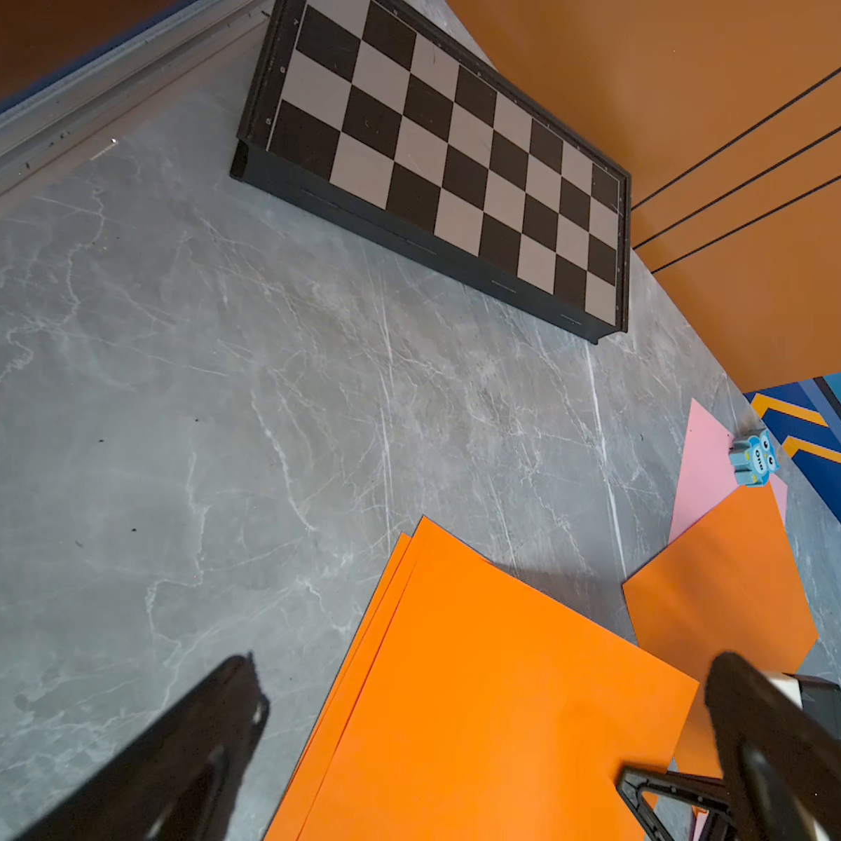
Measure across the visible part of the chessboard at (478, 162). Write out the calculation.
Physical size ≈ 30.8 cm
Edges: (259, 62), (627, 231)
Size in pixels = √((627 - 259)² + (231 - 62)²) = 405 px
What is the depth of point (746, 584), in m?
0.518
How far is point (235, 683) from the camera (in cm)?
8.5
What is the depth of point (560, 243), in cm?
38.5
